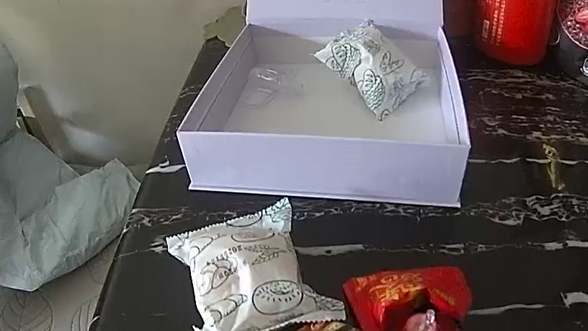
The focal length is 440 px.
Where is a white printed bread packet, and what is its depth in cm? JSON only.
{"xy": [361, 55], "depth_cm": 40.6}
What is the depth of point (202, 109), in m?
0.38
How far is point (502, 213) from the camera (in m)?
0.32
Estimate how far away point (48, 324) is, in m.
0.61
